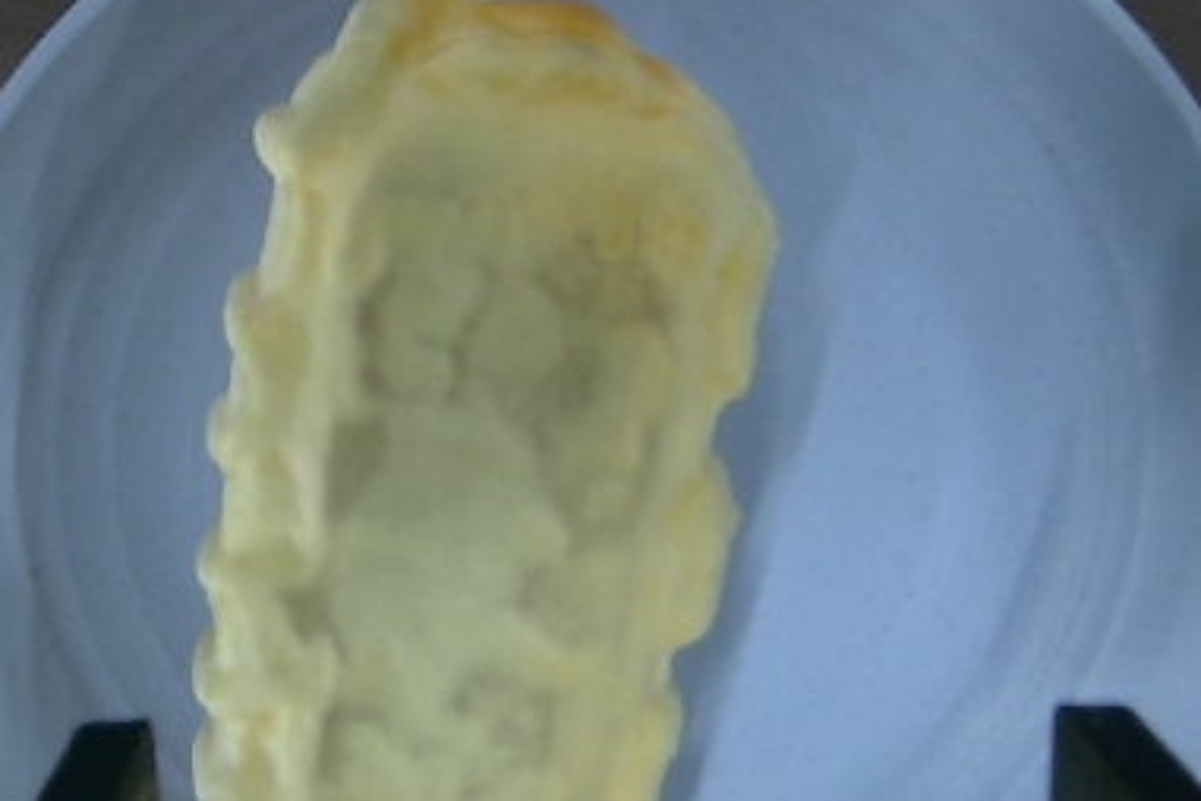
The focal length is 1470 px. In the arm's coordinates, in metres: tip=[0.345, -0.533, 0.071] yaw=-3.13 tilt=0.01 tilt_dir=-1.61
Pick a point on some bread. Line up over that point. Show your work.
Bread: at (496, 310)
Spot straight below the gripper: (584, 683)
Offset right in the image ≈ -0.009 m
Offset up in the image ≈ 0.046 m
Image right, in the arm's axes = (cos(yaw), sin(yaw)) = (cos(-3.13), sin(-3.13)) = (-1.000, -0.012)
Image up, in the arm's axes = (-sin(yaw), cos(yaw)) = (0.012, -1.000)
Move = offset right × image right + offset up × image up = -0.009 × (-1.000, -0.012) + 0.046 × (0.012, -1.000) = (0.010, -0.046) m
New position = tip + move = (0.345, -0.533) + (0.010, -0.046) = (0.355, -0.579) m
Length of the move = √(0.010² + (-0.046)²) = 0.047 m
Lined up to begin with (within 0.02 m)? 0.047 ≥ 0.02, so no
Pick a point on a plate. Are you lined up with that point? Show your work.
Plate: at (1007, 443)
Spot straight below the gripper: (584, 683)
Offset right in the image ≈ 0.069 m
Offset up in the image ≈ 0.014 m
Image right, in the arm's axes = (cos(yaw), sin(yaw)) = (cos(-3.13), sin(-3.13)) = (-1.000, -0.012)
Image up, in the arm's axes = (-sin(yaw), cos(yaw)) = (0.012, -1.000)
Move = offset right × image right + offset up × image up = 0.069 × (-1.000, -0.012) + 0.014 × (0.012, -1.000) = (-0.069, -0.015) m
New position = tip + move = (0.345, -0.533) + (-0.069, -0.015) = (0.276, -0.548) m
Length of the move = √((-0.069)² + (-0.015)²) = 0.071 m
Lined up (within 0.02 m)? 0.071 ≥ 0.02, so no
